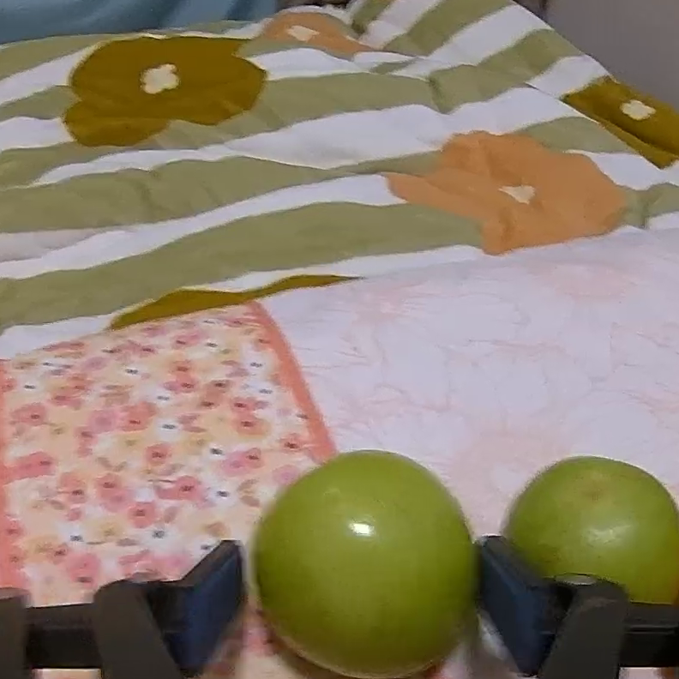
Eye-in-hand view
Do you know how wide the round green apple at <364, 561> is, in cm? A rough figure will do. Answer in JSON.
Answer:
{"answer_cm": 5}
